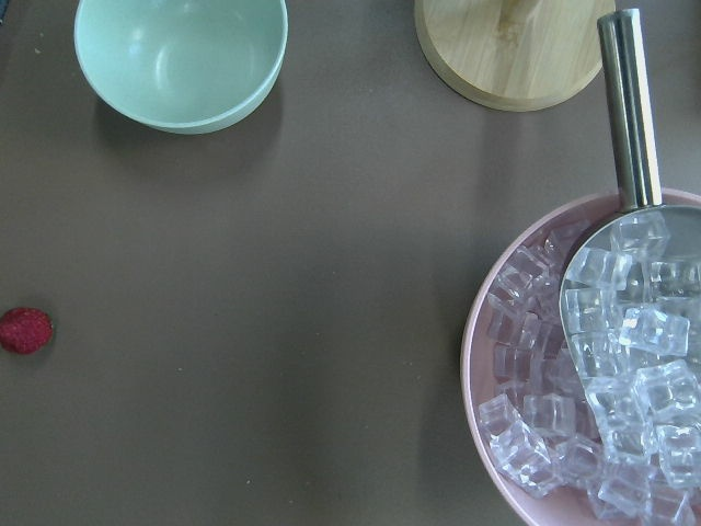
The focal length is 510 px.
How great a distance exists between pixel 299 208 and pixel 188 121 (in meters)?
0.100

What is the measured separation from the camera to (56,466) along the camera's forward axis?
0.340 m

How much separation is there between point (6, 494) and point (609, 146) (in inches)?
19.26

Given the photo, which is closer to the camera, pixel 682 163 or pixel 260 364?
pixel 260 364

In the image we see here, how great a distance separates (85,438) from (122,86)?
23.9 centimetres

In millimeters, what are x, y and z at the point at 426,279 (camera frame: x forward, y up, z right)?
(361, -13, 53)

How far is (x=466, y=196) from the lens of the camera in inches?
14.54

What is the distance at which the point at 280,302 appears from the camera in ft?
1.170

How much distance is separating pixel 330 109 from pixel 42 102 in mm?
212

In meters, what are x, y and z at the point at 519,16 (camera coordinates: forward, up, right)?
(0.375, 0.181, 0.124)

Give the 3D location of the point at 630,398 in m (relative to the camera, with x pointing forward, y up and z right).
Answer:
(0.267, -0.072, 0.147)

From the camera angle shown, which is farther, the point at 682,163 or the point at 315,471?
the point at 682,163

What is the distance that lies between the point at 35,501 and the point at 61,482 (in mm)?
21

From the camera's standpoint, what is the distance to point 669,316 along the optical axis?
0.273 m

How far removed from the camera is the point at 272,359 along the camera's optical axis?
0.352 metres

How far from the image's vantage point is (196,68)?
0.372 m

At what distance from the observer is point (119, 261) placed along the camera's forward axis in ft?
1.173

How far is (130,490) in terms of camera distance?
339 mm

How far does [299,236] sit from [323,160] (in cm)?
5.9

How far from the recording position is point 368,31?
38.4cm

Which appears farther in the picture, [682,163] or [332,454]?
[682,163]
